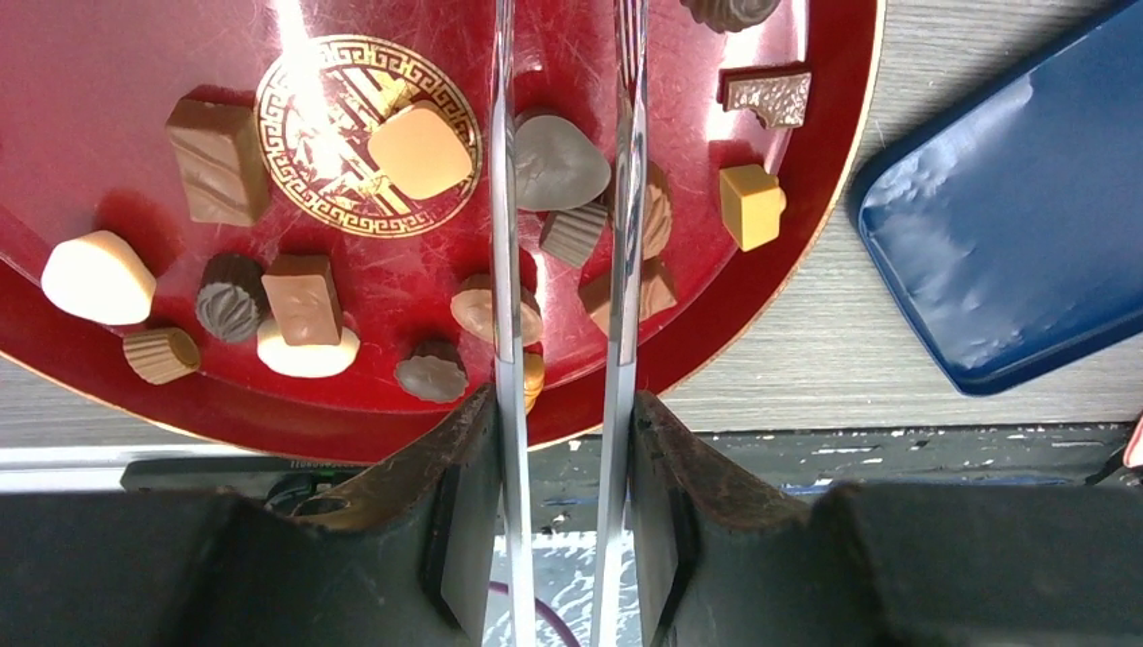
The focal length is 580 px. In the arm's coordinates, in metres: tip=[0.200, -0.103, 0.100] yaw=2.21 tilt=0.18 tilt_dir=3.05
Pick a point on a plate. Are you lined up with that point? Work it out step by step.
Plate: pixel (105, 64)
Going straight down, the gripper lands at: (539, 240)
Offset right in the image ~ -0.119 m
Offset up in the image ~ 0.059 m
Image right, in the arm's axes = (cos(yaw), sin(yaw)) = (cos(2.21), sin(2.21)) = (-0.597, 0.803)
Image up, in the arm's axes = (-sin(yaw), cos(yaw)) = (-0.803, -0.597)
Move = offset right * image right + offset up * image up = -0.119 * (-0.597, 0.803) + 0.059 * (-0.803, -0.597) = (0.024, -0.131) m
Target = tip + move = (0.200, -0.103) + (0.024, -0.131) = (0.224, -0.234) m
Distance to move = sqrt(0.024**2 + (-0.131)**2) = 0.133 m
Lined up (within 0.02 m)? 0.133 >= 0.02, so no
